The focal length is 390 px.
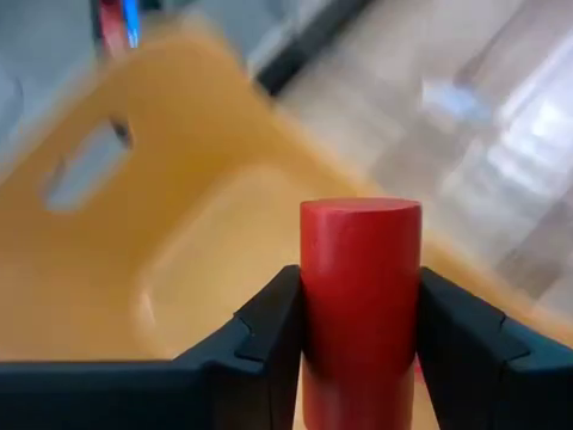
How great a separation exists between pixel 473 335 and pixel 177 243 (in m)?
0.236

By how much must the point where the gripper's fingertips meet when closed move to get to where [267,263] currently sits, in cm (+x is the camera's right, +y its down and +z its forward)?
(-3.2, 1.1, 14.8)

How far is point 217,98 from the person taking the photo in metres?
0.216

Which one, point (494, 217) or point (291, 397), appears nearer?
point (291, 397)

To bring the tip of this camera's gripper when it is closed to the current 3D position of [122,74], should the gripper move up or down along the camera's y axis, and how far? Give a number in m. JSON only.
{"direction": "up", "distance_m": 0.085}

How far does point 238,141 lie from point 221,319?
114mm

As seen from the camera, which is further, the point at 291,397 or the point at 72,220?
the point at 72,220

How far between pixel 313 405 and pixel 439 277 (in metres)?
0.043

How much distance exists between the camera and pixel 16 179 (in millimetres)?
190

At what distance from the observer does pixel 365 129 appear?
0.267m

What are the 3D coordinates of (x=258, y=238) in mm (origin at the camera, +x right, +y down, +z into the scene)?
(-18, 16, 263)

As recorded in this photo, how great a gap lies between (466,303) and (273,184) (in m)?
0.204

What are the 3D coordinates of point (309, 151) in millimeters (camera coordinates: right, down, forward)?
(12, -32, 195)

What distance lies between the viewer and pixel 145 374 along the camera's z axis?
0.121 feet

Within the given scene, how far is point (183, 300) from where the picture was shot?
265 millimetres

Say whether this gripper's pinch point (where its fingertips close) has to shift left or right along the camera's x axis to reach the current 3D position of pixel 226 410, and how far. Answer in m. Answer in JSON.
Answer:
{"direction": "left", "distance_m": 0.027}

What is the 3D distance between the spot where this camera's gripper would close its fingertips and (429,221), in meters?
0.143

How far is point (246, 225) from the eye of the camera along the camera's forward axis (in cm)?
26.9

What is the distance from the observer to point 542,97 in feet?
0.765

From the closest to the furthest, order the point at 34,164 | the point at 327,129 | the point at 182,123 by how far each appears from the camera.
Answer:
1. the point at 34,164
2. the point at 182,123
3. the point at 327,129

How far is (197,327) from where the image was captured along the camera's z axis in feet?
0.839

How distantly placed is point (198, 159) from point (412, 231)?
0.185 metres

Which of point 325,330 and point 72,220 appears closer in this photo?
point 325,330

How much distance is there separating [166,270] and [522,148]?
246 mm

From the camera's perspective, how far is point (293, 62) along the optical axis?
0.293 meters

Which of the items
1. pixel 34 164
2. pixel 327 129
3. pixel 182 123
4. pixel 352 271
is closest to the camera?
pixel 352 271

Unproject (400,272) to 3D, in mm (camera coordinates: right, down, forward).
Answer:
(24, 12, 79)
